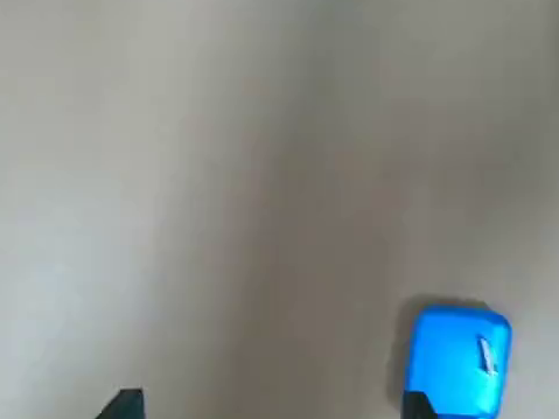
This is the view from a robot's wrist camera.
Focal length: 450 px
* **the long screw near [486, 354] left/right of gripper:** Right.
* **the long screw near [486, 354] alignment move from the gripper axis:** 16 cm to the right, then 6 cm down.
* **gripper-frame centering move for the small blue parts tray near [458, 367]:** 13 cm to the right, then 7 cm down.
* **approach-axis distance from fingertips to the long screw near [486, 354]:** 21 cm.
